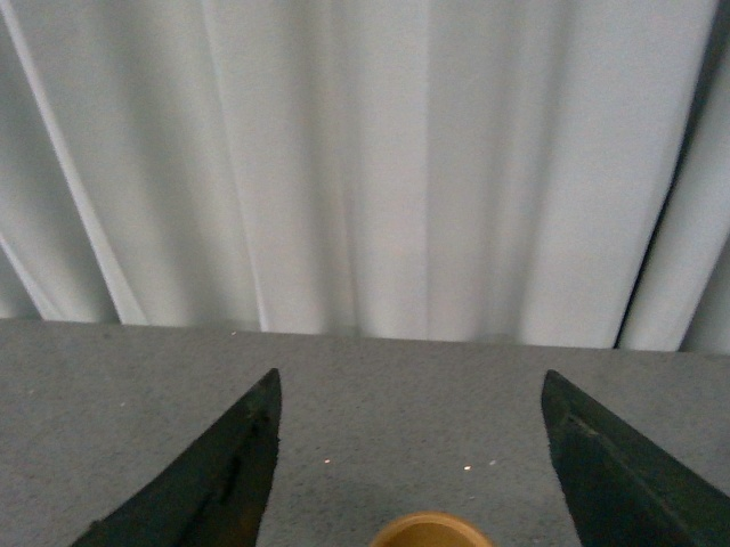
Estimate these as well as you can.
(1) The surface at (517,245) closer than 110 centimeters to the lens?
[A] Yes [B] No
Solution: [A] Yes
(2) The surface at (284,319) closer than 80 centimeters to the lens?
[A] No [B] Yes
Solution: [B] Yes
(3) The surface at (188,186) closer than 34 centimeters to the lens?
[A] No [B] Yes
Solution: [A] No
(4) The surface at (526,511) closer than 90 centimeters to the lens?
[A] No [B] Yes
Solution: [B] Yes
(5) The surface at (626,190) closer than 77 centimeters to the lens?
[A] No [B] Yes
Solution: [B] Yes
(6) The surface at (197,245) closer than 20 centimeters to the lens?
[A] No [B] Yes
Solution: [A] No
